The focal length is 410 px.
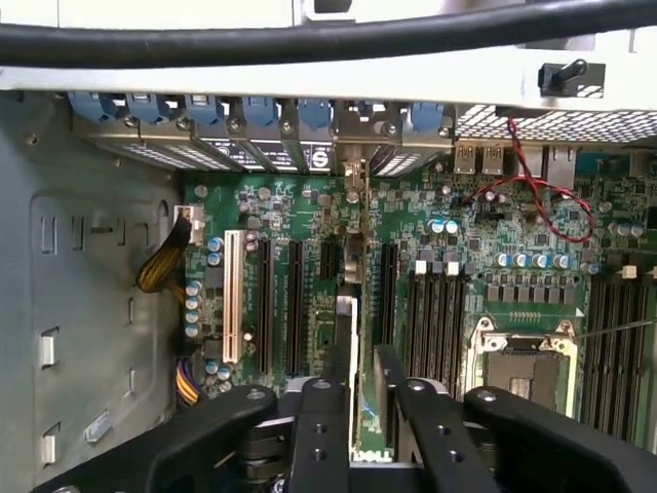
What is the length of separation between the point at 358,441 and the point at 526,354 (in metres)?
0.129

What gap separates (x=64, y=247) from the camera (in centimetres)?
15.8

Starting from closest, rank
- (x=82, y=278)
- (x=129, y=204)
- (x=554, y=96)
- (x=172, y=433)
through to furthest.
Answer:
(x=172, y=433)
(x=554, y=96)
(x=82, y=278)
(x=129, y=204)

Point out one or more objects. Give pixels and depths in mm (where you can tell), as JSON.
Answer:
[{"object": "cpu socket", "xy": [518, 371], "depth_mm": 275}, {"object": "gpu", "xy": [356, 340]}, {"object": "black cable", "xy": [309, 42]}]

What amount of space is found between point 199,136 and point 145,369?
147 mm

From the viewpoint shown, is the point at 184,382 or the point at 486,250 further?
the point at 486,250

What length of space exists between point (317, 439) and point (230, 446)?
0.024 m

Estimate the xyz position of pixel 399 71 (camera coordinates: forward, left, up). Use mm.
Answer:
(114, -21, 51)

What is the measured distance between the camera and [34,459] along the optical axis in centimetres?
14.5

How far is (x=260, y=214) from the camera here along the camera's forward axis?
0.885 feet

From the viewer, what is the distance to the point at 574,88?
0.384ft

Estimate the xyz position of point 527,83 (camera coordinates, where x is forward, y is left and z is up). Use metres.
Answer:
(0.116, -0.058, 0.049)

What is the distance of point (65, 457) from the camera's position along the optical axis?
0.162m

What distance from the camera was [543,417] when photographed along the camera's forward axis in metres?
0.094

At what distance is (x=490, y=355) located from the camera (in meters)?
0.273

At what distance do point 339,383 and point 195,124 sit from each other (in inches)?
4.36

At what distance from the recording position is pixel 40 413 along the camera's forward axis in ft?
0.484

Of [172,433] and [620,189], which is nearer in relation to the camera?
[172,433]
